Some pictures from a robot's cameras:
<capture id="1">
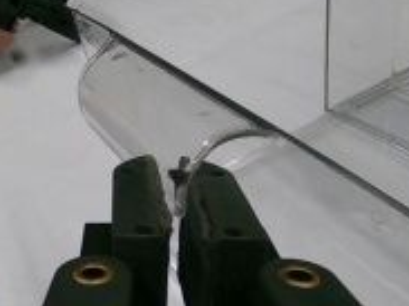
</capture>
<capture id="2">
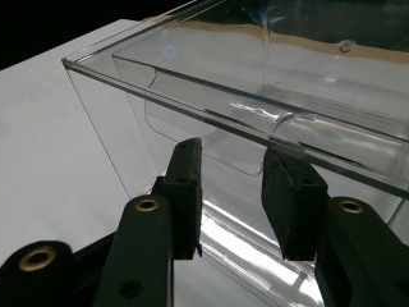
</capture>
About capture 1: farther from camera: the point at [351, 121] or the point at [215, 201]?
The point at [351, 121].
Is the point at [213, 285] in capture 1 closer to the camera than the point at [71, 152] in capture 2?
Yes.
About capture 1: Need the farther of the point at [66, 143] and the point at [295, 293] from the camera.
The point at [66, 143].
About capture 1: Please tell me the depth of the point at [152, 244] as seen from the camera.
7.8 cm.
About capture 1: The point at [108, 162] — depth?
27.5 cm.
